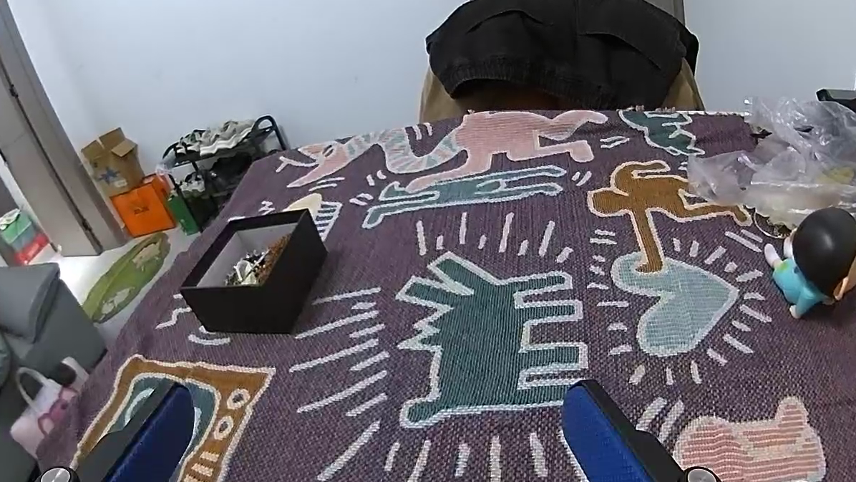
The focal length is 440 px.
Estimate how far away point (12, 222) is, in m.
2.70
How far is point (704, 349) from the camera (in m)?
0.24
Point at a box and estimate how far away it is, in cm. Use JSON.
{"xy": [268, 307], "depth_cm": 37.3}
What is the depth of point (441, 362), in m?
0.32
